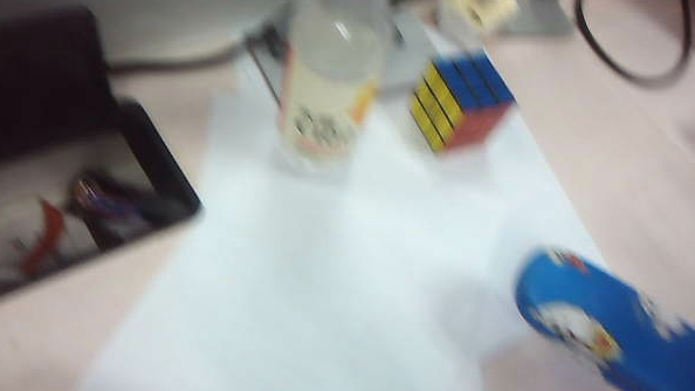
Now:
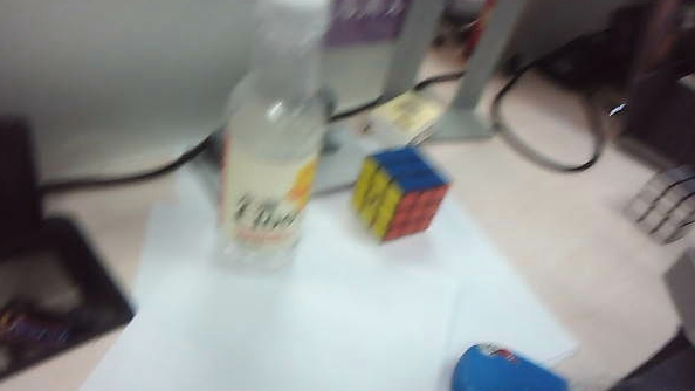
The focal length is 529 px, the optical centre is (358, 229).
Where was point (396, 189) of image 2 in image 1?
[456, 102]
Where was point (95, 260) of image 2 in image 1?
[163, 153]
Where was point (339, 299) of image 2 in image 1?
[389, 211]
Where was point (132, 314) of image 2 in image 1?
[199, 209]
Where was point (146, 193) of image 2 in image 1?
[209, 83]
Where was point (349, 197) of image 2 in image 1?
[410, 104]
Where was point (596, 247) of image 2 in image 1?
[654, 174]
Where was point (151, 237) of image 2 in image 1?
[214, 132]
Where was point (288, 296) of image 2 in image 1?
[340, 204]
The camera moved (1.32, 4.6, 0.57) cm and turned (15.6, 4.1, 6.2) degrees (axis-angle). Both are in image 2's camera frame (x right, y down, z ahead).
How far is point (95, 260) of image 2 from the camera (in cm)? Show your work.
Same point in image 1: (163, 153)
Lens distortion: small
Corrected for the turn = (163, 153) rotated by (-15.6, -4.1, -6.2) degrees = (118, 322)
Parallax in y = 322 - 260 = 62 px
Pixels from centre = 322 - 229 = 93 px
Depth = (focal length × move down - pixels from centre × move ahead) / parallax = (529 × 4.6 - 93 × 0.57) / 62 = (2433.4 - 53.01) / 62 = 2380.39 / 62 = 38.4 cm
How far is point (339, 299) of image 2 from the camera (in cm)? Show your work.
Same point in image 1: (389, 211)
Lens distortion: small
Corrected for the turn = (389, 211) rotated by (-15.6, -4.1, -6.2) degrees = (357, 356)
Parallax in y = 356 - 299 = 57 px
Pixels from centre = 356 - 229 = 127 px
Depth = (focal length × move down - pixels from centre × move ahead) / parallax = (529 × 4.6 - 127 × 0.57) / 57 = (2433.4 - 72.39) / 57 = 2361.01 / 57 = 41.4 cm
